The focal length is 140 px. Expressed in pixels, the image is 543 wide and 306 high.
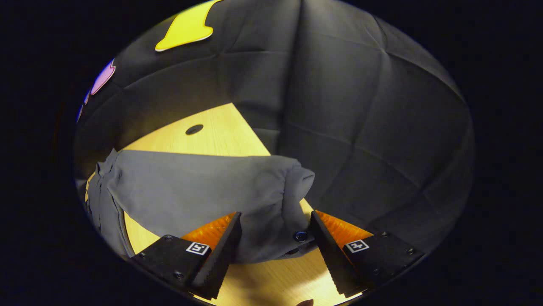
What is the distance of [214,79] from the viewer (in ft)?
1.063

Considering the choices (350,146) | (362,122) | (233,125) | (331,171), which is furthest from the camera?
(331,171)

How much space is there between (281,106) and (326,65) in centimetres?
25.1

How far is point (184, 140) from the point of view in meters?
0.263

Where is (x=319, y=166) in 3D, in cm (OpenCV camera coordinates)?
(18.2, 4.3, 50.3)

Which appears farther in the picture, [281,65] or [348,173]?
[348,173]

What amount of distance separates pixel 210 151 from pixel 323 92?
0.374 meters

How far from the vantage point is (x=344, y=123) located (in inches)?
14.98

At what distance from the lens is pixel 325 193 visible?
0.544 meters

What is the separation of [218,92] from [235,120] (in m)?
0.166

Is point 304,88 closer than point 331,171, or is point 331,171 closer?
point 304,88

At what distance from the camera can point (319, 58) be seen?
0.303 metres

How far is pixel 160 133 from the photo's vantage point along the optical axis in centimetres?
30.9

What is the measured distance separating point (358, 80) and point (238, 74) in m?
0.372

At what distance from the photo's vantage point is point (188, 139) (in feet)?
0.866

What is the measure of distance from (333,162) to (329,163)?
0.018 m

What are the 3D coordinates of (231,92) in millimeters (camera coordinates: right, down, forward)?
(-135, -240, 393)

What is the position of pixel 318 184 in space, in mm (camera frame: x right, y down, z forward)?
(197, 136, 545)

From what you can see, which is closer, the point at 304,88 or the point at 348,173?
the point at 304,88

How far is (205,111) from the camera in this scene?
1.270ft

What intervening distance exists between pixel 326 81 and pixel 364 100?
0.134 meters

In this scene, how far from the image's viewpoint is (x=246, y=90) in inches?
16.02

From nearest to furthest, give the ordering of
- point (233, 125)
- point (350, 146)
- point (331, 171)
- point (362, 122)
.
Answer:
point (233, 125) < point (362, 122) < point (350, 146) < point (331, 171)
